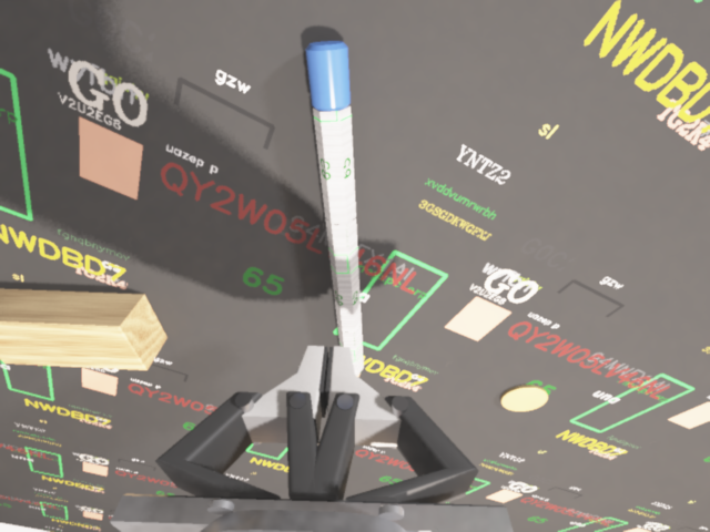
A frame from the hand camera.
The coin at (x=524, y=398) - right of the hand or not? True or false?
True
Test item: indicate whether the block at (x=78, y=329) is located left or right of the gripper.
To line up with the block at (x=78, y=329), the gripper must shift left.
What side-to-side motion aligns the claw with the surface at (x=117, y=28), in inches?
The lateral move that lines the hand up with the surface at (x=117, y=28) is 2.1 in left.
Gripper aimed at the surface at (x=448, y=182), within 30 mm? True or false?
False
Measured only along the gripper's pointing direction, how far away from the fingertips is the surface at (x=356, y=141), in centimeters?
The approach depth from the fingertips to the surface at (x=356, y=141) is about 3.3 cm.
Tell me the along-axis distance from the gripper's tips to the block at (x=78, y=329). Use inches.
Counting only the direction the gripper points, the block at (x=78, y=329) is ahead of the jaw tips by 0.7 in.
